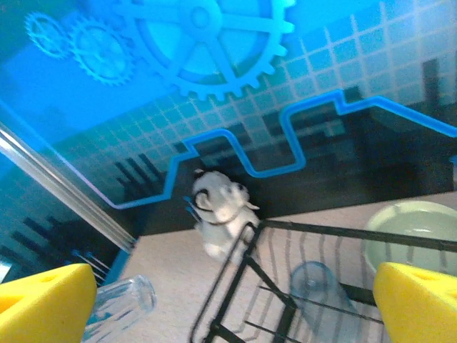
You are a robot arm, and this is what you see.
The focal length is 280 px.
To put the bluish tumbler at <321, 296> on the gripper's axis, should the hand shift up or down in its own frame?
Down.

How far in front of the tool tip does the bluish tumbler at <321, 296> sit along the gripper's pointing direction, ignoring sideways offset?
196 millimeters.

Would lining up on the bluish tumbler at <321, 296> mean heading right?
Yes.

